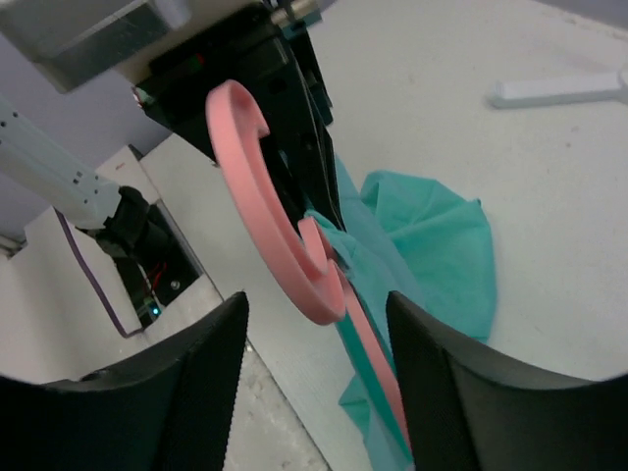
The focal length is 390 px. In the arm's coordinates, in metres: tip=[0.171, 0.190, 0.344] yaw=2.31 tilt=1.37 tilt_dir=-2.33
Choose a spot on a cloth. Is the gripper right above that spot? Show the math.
Cloth: at (417, 240)
Where the gripper would land: (318, 287)
Offset right in the image ≈ 0.021 m
Offset up in the image ≈ 0.169 m
Image right, in the arm's axes = (cos(yaw), sin(yaw)) = (cos(2.31), sin(2.31)) = (-0.674, 0.739)
Image up, in the arm's axes = (-sin(yaw), cos(yaw)) = (-0.739, -0.674)
Move = offset right × image right + offset up × image up = 0.021 × (-0.674, 0.739) + 0.169 × (-0.739, -0.674) = (-0.139, -0.098) m
Target = tip + move = (0.171, 0.190) + (-0.139, -0.098) = (0.032, 0.092) m
Distance to move = √((-0.139)² + (-0.098)²) = 0.170 m
Lined up (within 0.02 m)? 0.170 ≥ 0.02, so no
